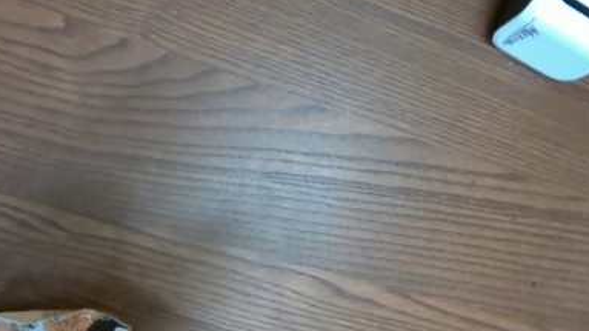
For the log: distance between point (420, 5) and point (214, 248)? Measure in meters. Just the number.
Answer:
0.252
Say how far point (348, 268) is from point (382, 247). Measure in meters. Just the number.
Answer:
0.032
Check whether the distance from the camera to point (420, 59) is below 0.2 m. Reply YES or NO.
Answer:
NO
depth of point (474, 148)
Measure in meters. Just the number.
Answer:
0.409
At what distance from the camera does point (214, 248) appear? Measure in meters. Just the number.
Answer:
0.357
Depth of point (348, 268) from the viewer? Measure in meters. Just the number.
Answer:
0.378
